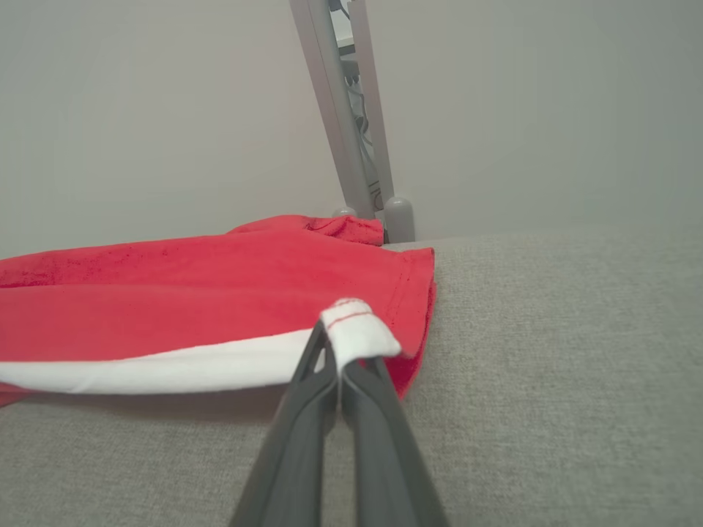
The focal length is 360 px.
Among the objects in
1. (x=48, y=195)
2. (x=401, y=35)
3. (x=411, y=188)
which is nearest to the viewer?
(x=401, y=35)

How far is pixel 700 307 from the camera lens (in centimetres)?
19.1

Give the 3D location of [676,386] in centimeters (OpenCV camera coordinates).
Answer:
(14.0, 5.3, 15.8)

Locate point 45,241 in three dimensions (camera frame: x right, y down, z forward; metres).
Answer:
(-0.600, -0.042, 0.674)

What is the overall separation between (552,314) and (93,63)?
0.567m

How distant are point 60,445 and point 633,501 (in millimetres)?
251

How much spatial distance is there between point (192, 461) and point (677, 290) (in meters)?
0.263

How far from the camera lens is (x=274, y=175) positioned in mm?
513

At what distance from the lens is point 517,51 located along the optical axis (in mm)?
370

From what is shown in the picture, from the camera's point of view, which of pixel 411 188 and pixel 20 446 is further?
pixel 411 188

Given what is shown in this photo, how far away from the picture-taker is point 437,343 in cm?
19.5

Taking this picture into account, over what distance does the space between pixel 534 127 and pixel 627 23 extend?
11.8cm

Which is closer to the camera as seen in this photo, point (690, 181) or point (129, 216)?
point (690, 181)

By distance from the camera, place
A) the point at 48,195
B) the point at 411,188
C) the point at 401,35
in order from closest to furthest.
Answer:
the point at 401,35
the point at 411,188
the point at 48,195

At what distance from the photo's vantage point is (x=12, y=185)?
587 mm

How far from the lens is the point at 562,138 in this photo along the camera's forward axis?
419 mm

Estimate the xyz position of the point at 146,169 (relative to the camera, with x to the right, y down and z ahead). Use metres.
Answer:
(-0.309, -0.141, 0.532)

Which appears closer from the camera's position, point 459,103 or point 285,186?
point 459,103

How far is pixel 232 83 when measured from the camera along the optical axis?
1.414 ft

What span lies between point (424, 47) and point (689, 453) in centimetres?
39.1

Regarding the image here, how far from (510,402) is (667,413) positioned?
6.0cm

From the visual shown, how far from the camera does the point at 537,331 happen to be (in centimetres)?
19.3

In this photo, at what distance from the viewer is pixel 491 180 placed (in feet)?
1.543
